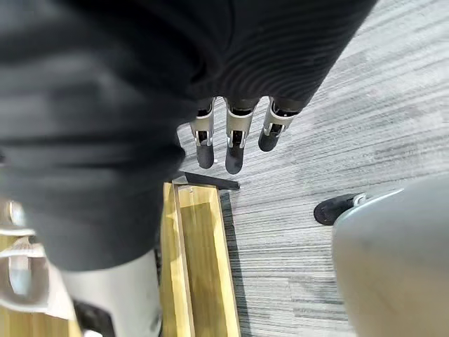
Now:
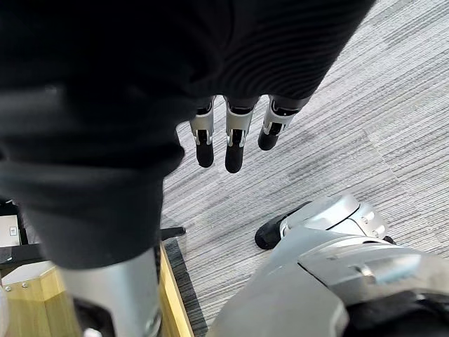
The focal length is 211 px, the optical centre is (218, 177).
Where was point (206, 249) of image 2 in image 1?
[257, 209]
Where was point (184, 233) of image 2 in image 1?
[238, 188]
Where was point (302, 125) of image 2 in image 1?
[411, 98]
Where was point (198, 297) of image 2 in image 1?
[239, 250]
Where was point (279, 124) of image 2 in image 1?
on the gripper
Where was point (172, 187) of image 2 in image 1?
hidden
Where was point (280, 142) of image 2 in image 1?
[376, 114]
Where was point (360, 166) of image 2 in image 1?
out of view
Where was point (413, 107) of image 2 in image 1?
out of view
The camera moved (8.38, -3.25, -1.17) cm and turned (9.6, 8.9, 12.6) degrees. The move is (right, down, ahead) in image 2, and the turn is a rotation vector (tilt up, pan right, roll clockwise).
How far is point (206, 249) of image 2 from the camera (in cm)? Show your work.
Match in image 1: (257, 209)
Lens distortion: small
With the camera's turn undone = (257, 209) rotated by (-9.6, -8.9, -12.6) degrees = (235, 239)
Parallax in x = 235 - 206 = 29 px
Pixels from centre = 235 - 218 = 17 px
Depth = (focal length * move right - pixels from centre * move ahead) / parallax = (211 * 8.38 - 17 * (-1.17)) / 29 = (1768.18 - (-19.89)) / 29 = 1788.07 / 29 = 61.7 cm
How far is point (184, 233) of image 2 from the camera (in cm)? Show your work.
Match in image 1: (238, 188)
Lens distortion: small
With the camera's turn undone = (238, 188) rotated by (-9.6, -8.9, -12.6) degrees = (211, 223)
Parallax in x = 211 - 184 = 27 px
Pixels from centre = 211 - 218 = -7 px
Depth = (focal length * move right - pixels from centre * move ahead) / parallax = (211 * 8.38 - (-7) * (-1.17)) / 27 = (1768.18 - 8.19) / 27 = 1759.99 / 27 = 65.2 cm
